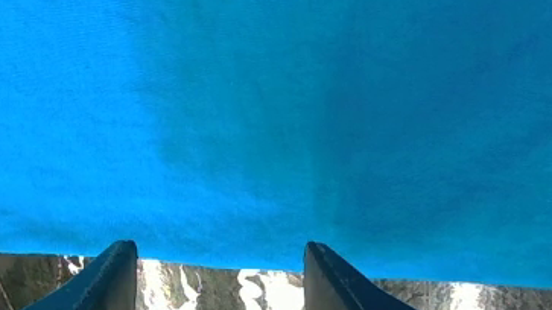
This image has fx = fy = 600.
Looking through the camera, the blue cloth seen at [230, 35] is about 141 mm away.
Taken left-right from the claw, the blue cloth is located 3 mm to the right.
